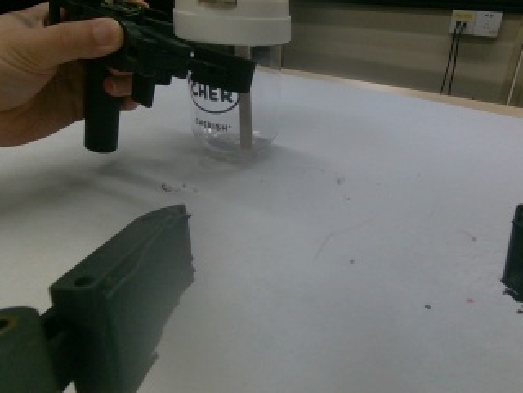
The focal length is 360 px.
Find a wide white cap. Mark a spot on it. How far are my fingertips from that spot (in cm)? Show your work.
Where the fingertips would meet: at (344, 217), depth ~ 11.2 cm
Wide white cap: at (224, 22), depth ~ 22.4 cm
Forward = object depth - fingertip depth = 22.4 - 11.2 = 11.2 cm
Right of the fingertips ~ -6.7 cm
Down from the fingertips ~ -11.7 cm
Straight-line distance = sqrt(forward**2 + right**2 + down**2) = sqrt(11.2**2 + (-6.7)**2 + (-11.7)**2) = 17.5 cm
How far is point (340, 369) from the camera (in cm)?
14.6
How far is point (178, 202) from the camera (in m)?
0.251
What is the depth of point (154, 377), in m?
0.144
